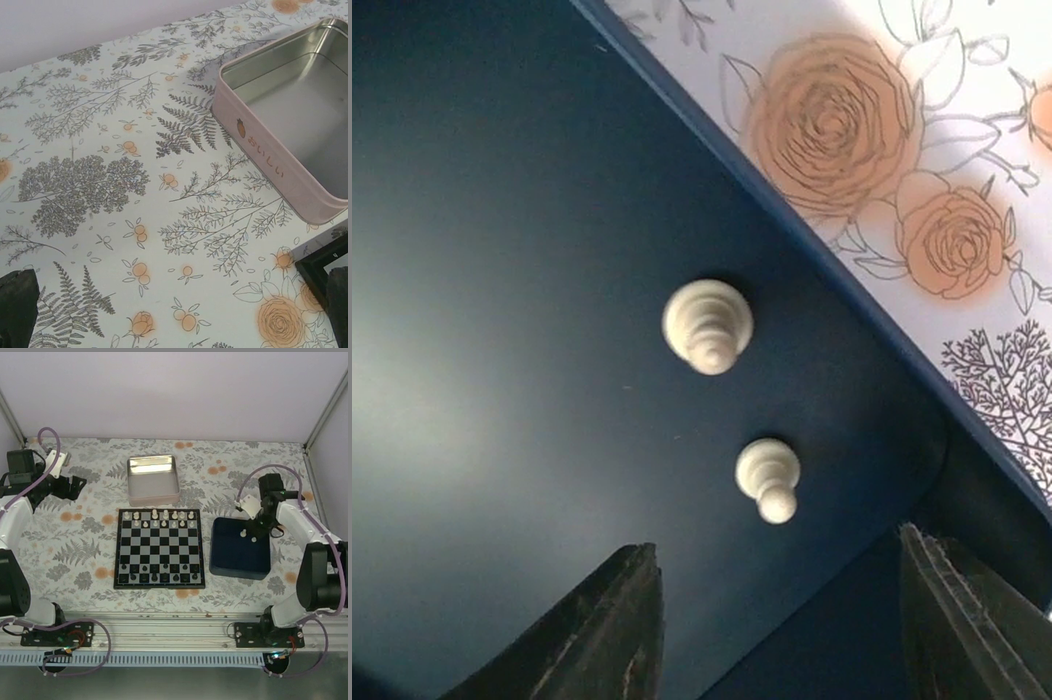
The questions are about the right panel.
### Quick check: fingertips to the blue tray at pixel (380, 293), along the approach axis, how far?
0.054 m

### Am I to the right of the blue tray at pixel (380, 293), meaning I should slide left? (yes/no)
Yes

